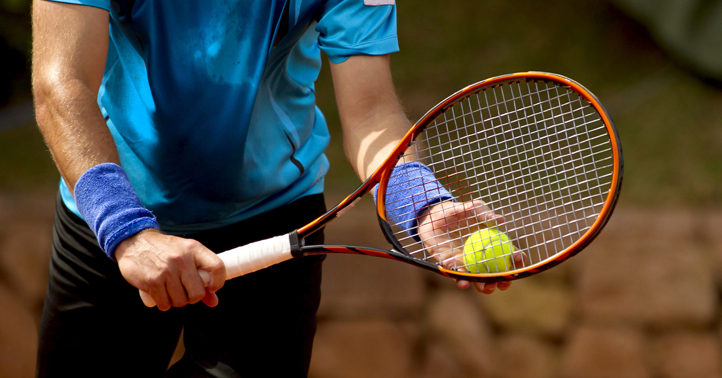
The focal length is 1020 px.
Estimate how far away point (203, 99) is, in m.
1.351
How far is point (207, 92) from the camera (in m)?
1.348
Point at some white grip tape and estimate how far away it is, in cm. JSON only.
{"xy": [245, 259], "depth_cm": 130.0}
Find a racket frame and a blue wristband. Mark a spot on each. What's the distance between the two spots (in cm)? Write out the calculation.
Racket frame: pixel (409, 141), depth ~ 137.4 cm
Blue wristband: pixel (111, 206), depth ~ 120.0 cm
Gap in the image plane ~ 36.7 cm
Depth gap = 137.4 - 120.0 = 17.4 cm
Straight-line distance = sqrt(gap in the image plane**2 + depth gap**2) = sqrt(36.7**2 + 17.4**2) = 40.6 cm
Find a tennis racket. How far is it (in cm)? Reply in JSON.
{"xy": [487, 184], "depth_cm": 145.6}
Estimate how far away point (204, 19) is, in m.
1.332
